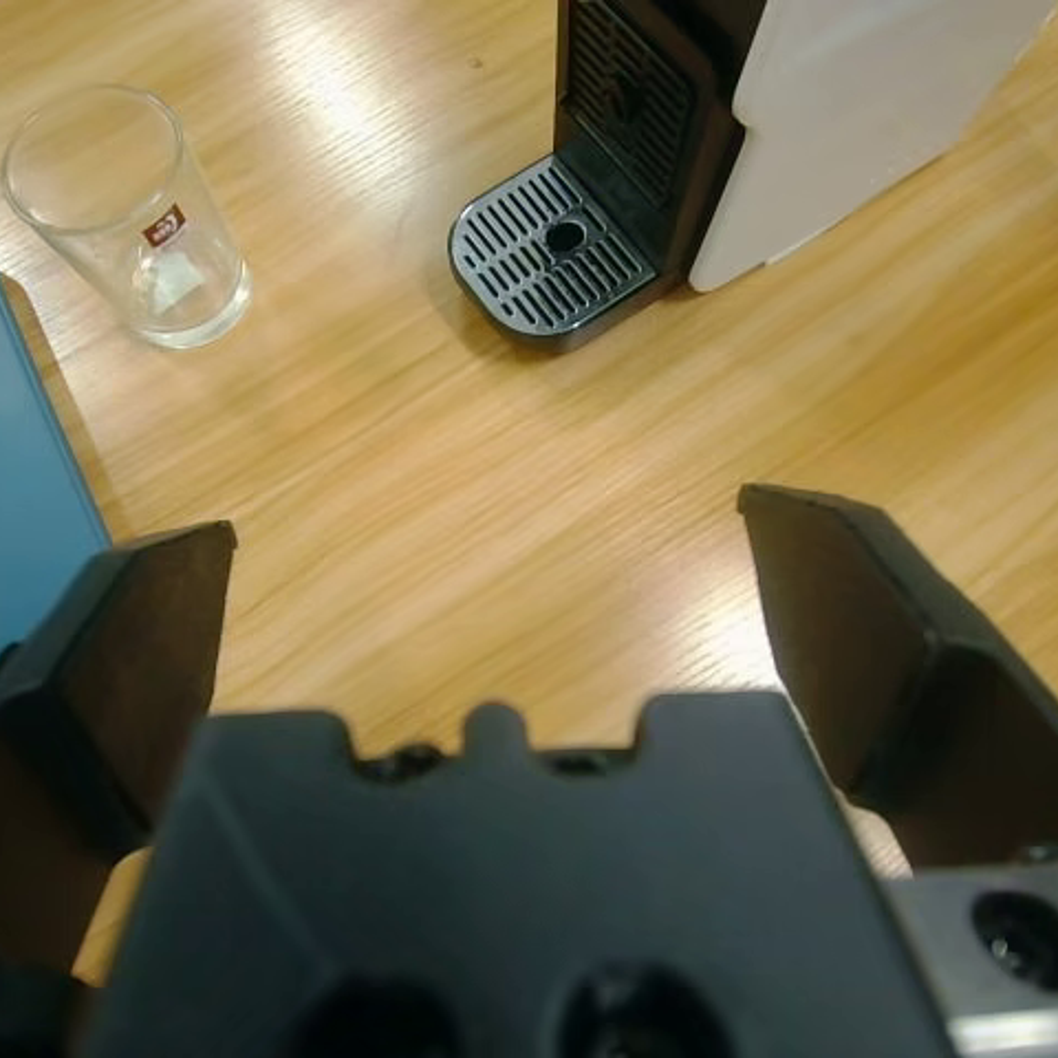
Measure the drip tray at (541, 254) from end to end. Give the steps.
Actual size ≈ 8.2 cm
Endpoints: (487, 191), (594, 318)
Apparent size = √((594 − 487)² + (318 − 191)²) = 166 px
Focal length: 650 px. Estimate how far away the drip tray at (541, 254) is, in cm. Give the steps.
Distance from the camera = focal length × actual size ÷ apparent size = 650 × 8.2 ÷ 166 = 32.1 cm
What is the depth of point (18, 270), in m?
0.339
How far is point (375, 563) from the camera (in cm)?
30.0
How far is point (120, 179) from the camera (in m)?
0.295
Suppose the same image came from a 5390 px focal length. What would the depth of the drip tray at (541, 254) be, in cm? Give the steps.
Distance from the camera = focal length × actual size ÷ apparent size = 5390 × 8.2 ÷ 166 = 266.3 cm
